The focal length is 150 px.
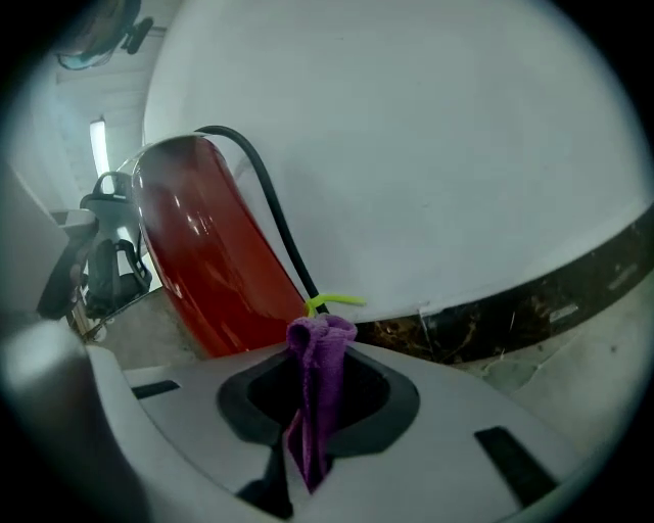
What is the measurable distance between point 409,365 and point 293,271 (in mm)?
182

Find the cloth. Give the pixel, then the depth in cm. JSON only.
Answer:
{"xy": [318, 372], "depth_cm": 8.4}

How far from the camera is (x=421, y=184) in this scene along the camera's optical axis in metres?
0.107

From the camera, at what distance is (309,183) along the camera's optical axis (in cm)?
15.9

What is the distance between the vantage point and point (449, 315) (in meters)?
0.127

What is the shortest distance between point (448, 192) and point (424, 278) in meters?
0.081

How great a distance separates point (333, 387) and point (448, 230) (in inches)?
5.86

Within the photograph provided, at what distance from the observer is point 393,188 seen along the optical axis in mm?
120

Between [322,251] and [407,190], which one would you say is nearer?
[407,190]

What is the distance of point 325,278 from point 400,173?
0.144 m

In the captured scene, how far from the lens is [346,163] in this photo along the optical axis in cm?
13.2

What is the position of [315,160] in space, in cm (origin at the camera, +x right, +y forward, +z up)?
(-1.0, 14.5, 10.7)

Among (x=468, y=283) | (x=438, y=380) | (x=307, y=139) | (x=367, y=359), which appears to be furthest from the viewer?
(x=307, y=139)

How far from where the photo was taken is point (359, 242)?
15.8 cm

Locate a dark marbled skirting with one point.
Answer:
(530, 306)

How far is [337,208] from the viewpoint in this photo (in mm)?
155

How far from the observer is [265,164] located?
177 millimetres

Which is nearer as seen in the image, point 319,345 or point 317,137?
point 319,345

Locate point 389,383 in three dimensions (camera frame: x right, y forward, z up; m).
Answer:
(0.029, 0.055, -0.053)
